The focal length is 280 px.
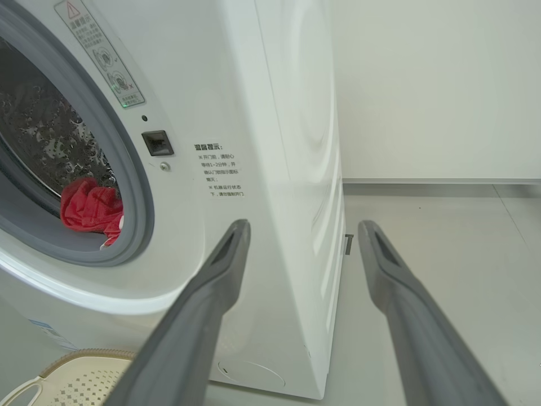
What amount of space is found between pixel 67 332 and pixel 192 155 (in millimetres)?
543

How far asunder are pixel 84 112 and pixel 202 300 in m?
0.235

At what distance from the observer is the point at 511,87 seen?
62.1 cm

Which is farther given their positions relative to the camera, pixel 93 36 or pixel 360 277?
pixel 360 277

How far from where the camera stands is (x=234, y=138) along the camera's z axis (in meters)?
0.199

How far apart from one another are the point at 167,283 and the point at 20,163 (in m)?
0.305

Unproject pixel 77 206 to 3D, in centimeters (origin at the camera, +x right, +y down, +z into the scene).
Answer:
(-28.7, 0.5, 42.8)

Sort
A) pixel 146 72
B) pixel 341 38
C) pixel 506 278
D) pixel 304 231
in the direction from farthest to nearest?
pixel 341 38
pixel 506 278
pixel 304 231
pixel 146 72

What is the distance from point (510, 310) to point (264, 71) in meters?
0.650

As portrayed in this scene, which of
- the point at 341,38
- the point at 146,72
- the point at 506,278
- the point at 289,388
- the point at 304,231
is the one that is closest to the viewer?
the point at 146,72

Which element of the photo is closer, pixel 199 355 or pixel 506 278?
pixel 199 355

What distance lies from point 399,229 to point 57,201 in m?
0.779

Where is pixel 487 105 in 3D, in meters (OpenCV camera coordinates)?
(0.541, -0.246, 0.657)

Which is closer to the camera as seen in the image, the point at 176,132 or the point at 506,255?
the point at 176,132

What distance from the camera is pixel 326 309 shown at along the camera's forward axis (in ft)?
1.466

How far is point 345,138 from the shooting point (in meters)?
0.818

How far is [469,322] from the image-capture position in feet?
1.640

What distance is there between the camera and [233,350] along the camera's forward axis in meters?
0.388

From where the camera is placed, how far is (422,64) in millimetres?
657

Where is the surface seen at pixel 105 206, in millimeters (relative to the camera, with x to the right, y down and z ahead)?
(-246, 4, 429)

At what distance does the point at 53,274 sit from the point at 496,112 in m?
0.990

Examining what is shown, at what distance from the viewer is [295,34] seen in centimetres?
29.6

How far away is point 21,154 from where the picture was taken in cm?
44.1
